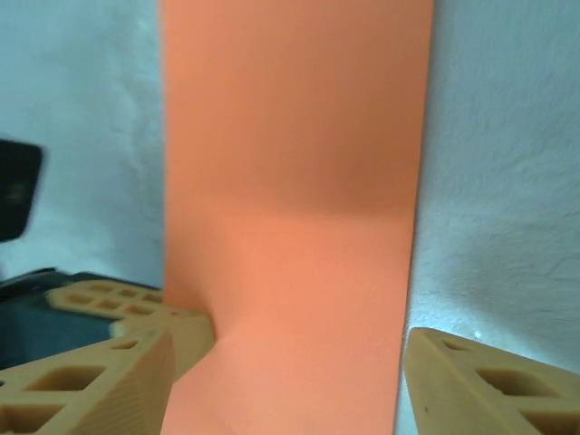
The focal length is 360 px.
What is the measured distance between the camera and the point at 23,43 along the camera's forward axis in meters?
0.240

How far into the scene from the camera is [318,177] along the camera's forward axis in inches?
4.81

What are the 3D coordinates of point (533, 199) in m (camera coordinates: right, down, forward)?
(0.060, -0.004, 0.087)

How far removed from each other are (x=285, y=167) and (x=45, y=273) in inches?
4.98

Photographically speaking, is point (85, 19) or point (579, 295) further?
point (85, 19)

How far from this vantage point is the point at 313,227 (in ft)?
0.417

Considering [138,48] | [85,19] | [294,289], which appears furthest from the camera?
[85,19]

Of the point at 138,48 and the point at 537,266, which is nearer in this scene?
the point at 537,266

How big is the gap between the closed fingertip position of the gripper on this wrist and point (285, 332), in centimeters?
4.5

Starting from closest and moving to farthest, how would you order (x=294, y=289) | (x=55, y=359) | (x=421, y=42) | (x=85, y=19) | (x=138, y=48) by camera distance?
(x=55, y=359) < (x=421, y=42) < (x=294, y=289) < (x=138, y=48) < (x=85, y=19)

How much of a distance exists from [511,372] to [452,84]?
0.069m

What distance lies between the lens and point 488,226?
94mm

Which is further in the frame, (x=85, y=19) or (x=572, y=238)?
(x=85, y=19)

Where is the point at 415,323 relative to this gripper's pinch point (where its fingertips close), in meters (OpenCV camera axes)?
(0.040, 0.000, 0.019)

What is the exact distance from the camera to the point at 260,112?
0.133m

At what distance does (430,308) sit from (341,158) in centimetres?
5.4

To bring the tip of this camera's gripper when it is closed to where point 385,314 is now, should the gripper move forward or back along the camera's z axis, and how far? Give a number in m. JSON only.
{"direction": "forward", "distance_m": 0.023}

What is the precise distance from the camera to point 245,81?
0.440ft

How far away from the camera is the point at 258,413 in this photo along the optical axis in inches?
6.06

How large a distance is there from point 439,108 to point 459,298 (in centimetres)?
5.4

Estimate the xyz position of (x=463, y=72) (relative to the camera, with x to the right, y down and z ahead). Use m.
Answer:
(0.045, -0.036, 0.090)

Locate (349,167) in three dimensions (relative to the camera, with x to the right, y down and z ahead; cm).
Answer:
(2.0, -1.5, 11.4)

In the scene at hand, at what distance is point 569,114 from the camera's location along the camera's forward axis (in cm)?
8.0

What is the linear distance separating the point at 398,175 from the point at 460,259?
0.030 metres

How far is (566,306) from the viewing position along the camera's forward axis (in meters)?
0.088

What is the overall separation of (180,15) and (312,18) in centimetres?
6.3

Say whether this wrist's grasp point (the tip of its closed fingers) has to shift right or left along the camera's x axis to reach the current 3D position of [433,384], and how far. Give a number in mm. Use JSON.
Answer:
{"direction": "right", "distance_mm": 32}
